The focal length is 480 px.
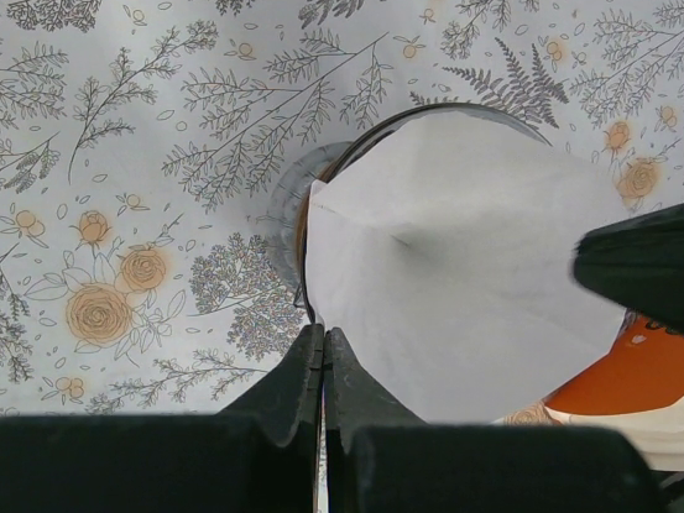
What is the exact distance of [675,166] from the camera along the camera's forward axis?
1.256 feet

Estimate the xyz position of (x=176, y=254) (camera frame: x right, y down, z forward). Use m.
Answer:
(-0.107, -0.001, 0.308)

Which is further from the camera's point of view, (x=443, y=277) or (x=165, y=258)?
(x=165, y=258)

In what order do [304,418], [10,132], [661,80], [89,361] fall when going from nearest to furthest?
[304,418]
[10,132]
[89,361]
[661,80]

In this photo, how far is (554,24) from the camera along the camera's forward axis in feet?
1.131

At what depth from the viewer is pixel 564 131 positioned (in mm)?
358

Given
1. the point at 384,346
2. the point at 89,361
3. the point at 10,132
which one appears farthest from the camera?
the point at 89,361

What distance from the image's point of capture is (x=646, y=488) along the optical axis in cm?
3.0

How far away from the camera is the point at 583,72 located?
35.5cm

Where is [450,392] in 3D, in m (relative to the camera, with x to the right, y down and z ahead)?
(0.037, 0.047, 0.165)

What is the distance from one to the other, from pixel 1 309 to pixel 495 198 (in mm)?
297

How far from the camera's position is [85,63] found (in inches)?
11.14

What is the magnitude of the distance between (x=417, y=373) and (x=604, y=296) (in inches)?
2.67

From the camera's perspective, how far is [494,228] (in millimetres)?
161

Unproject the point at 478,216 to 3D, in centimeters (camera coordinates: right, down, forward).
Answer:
(4.4, -1.3, 15.9)

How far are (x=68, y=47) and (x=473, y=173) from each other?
0.257 m

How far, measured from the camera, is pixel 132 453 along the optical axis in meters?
0.031

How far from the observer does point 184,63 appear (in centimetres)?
29.5

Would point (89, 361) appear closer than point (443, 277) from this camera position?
No

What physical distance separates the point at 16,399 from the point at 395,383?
27.0 centimetres

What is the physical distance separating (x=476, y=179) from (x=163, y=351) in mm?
244

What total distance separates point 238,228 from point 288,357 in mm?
217

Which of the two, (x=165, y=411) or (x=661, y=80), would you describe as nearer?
(x=165, y=411)
